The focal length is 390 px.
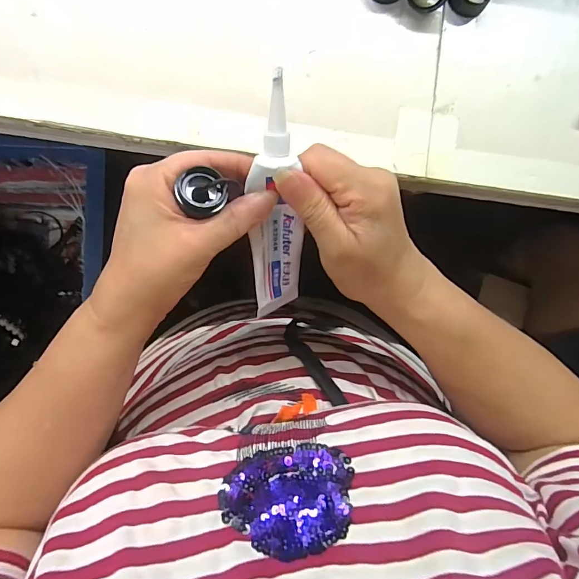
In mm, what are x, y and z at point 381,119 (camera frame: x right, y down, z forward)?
(65, -121, 274)

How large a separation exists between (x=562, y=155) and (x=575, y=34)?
0.297 ft

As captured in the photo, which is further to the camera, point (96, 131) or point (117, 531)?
point (96, 131)

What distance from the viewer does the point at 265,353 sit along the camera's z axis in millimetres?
316

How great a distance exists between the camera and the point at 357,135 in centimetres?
27.1

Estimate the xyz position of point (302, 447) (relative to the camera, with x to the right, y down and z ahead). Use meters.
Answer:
(0.007, 0.090, 0.233)

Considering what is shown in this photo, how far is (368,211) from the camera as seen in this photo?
0.213 meters

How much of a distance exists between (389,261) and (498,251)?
0.535 metres

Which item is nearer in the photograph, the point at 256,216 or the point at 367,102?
the point at 256,216

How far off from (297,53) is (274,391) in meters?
0.241

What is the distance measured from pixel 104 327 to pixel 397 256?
0.567ft

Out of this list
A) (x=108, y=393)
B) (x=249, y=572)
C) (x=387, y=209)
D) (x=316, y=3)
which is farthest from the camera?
(x=316, y=3)

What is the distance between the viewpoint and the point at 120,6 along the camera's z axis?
244 mm

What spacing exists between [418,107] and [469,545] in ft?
0.855

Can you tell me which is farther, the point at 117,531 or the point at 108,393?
the point at 108,393

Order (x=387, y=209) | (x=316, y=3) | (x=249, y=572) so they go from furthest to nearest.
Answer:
1. (x=316, y=3)
2. (x=387, y=209)
3. (x=249, y=572)

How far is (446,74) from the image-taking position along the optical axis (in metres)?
0.277

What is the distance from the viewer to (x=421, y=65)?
27.5 centimetres

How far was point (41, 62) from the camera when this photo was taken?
0.785 ft

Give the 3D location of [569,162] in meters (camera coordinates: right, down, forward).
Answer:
(0.201, -0.093, 0.292)

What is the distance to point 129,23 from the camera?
9.63 inches

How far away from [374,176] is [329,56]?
0.381 feet

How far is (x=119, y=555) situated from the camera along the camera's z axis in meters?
0.180
